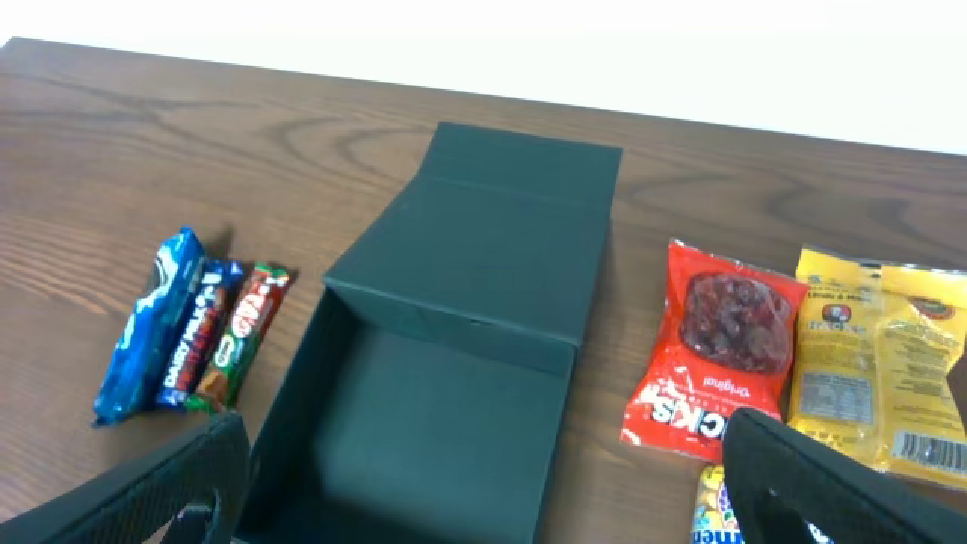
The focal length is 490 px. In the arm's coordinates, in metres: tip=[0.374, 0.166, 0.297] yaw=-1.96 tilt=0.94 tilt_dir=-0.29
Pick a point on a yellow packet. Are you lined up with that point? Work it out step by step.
Yellow packet: at (881, 330)
Going straight down, the gripper lands at: (532, 515)
Error right in the picture ≈ 0.261 m
Error up in the picture ≈ 0.121 m
Picture right, in the arm's axes = (cos(yaw), sin(yaw)) = (cos(-1.96), sin(-1.96)) = (-0.379, -0.925)
Picture up, in the arm's axes = (-sin(yaw), cos(yaw)) = (0.925, -0.379)
Move = error right × picture right + error up × picture up = 0.261 × (-0.379, -0.925) + 0.121 × (0.925, -0.379) = (0.013, -0.287) m
Target = tip + move = (0.374, 0.166) + (0.013, -0.287) = (0.387, -0.121) m
Length of the move = √(0.013² + (-0.287)²) = 0.287 m
Lined up (within 0.02 m)? 0.287 ≥ 0.02, so no
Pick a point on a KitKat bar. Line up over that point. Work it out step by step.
KitKat bar: at (263, 289)
Going straight down, the gripper lands at: (532, 515)
Error right in the picture ≈ -0.238 m
Error up in the picture ≈ 0.185 m
Picture right, in the arm's axes = (cos(yaw), sin(yaw)) = (cos(-1.96), sin(-1.96)) = (-0.379, -0.925)
Picture up, in the arm's axes = (-sin(yaw), cos(yaw)) = (0.925, -0.379)
Move = error right × picture right + error up × picture up = -0.238 × (-0.379, -0.925) + 0.185 × (0.925, -0.379) = (0.261, 0.150) m
Target = tip + move = (0.374, 0.166) + (0.261, 0.150) = (0.635, 0.316) m
Length of the move = √(0.261² + 0.150²) = 0.301 m
Lined up before moving (within 0.02 m)? 0.301 ≥ 0.02, so no
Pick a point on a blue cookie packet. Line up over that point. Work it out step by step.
Blue cookie packet: at (159, 316)
Going straight down, the gripper lands at: (532, 515)
Error right in the picture ≈ -0.318 m
Error up in the picture ≈ 0.153 m
Picture right, in the arm's axes = (cos(yaw), sin(yaw)) = (cos(-1.96), sin(-1.96)) = (-0.379, -0.925)
Picture up, in the arm's axes = (-sin(yaw), cos(yaw)) = (0.925, -0.379)
Move = error right × picture right + error up × picture up = -0.318 × (-0.379, -0.925) + 0.153 × (0.925, -0.379) = (0.262, 0.236) m
Target = tip + move = (0.374, 0.166) + (0.262, 0.236) = (0.636, 0.402) m
Length of the move = √(0.262² + 0.236²) = 0.353 m
Lined up before moving (within 0.02 m)? 0.353 ≥ 0.02, so no
